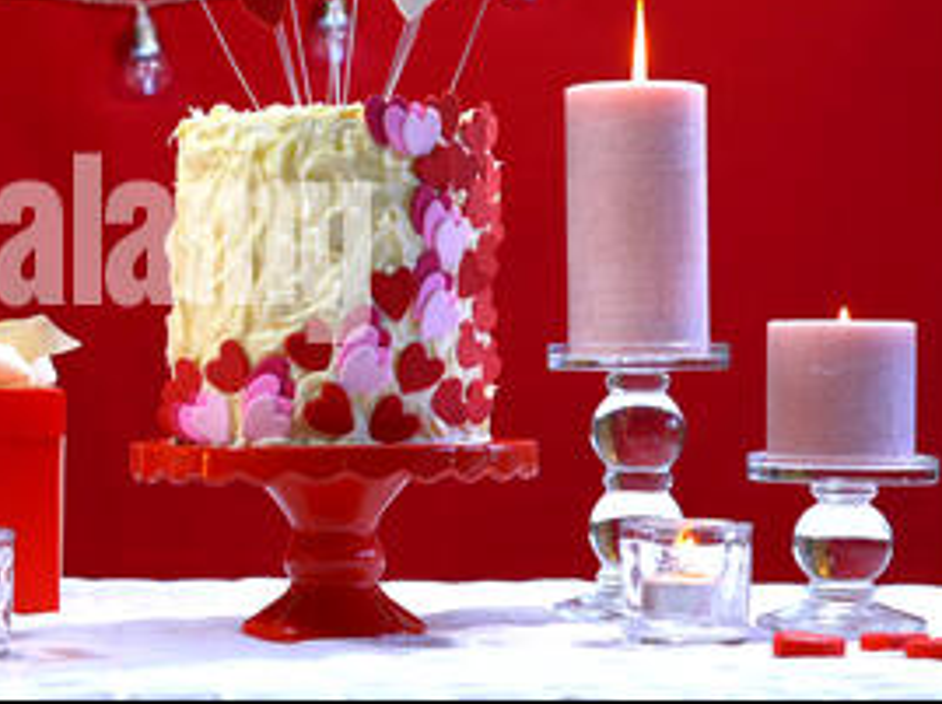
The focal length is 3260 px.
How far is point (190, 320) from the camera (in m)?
1.748
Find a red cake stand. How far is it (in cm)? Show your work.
Position in the image: (334, 516)
Endpoints: (134, 478), (537, 471)
Span in the image = √((537 - 134)² + (478 - 471)²) = 403 px
Actual span ≈ 21.6 cm
Distance = focal length × actual span / span in the image = 3260 × 21.6 / 403 = 174.7 cm
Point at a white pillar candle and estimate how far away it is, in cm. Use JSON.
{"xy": [635, 211], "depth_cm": 175.5}
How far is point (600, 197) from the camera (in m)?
1.762
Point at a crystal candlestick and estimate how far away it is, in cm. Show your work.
Position in the image: (632, 457)
Endpoints: (600, 618), (649, 355)
Span in the image = √((649 - 600)² + (618 - 355)²) = 268 px
Actual span ≈ 14.9 cm
Distance = focal length × actual span / span in the image = 3260 × 14.9 / 268 = 181.2 cm
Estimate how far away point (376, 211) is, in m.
1.716
